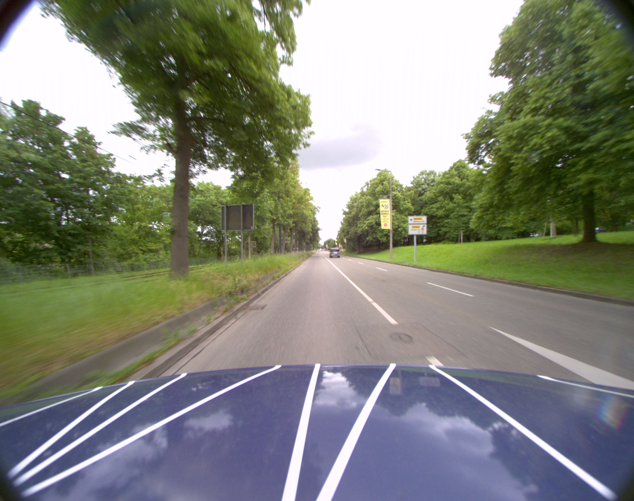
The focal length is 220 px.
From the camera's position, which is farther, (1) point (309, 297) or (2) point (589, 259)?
(2) point (589, 259)

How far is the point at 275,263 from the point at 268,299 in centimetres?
667

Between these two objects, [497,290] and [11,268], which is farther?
[11,268]

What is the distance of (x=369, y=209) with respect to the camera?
45305 mm

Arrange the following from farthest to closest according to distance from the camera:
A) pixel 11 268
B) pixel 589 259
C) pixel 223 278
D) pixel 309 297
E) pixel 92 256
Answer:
1. pixel 92 256
2. pixel 11 268
3. pixel 589 259
4. pixel 223 278
5. pixel 309 297

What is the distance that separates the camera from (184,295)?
16.9 ft

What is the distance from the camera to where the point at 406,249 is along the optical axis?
33278 millimetres

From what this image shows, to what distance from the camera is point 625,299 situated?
5.93 metres

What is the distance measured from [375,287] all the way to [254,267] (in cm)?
586

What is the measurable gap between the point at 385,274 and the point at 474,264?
6.53m

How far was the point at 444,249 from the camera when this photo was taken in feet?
77.4

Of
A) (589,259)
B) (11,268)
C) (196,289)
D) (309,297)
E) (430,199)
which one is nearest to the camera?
(196,289)

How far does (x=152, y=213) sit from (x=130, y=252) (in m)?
7.13

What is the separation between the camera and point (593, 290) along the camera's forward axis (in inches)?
265

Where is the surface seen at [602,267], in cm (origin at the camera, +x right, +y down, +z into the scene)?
(1189, 60, 930)

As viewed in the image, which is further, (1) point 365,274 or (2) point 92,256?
(2) point 92,256

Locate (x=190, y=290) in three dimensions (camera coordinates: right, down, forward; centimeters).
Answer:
(-287, 85, 498)

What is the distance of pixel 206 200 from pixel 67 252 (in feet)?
56.7

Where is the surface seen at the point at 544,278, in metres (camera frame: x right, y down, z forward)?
(9.47, 1.05, 9.32)

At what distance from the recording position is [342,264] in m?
21.6

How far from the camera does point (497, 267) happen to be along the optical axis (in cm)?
1251

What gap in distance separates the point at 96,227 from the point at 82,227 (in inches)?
36.3

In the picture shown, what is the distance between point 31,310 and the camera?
3097 mm
